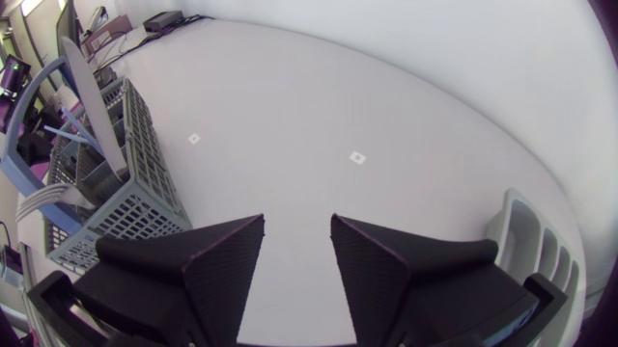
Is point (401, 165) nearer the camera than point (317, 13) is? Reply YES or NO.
YES
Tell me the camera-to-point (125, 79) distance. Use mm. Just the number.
213
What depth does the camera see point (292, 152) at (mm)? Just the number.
281
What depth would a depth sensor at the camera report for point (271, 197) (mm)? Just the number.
246
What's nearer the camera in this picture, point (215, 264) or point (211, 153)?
point (215, 264)
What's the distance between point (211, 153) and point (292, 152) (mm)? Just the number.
110
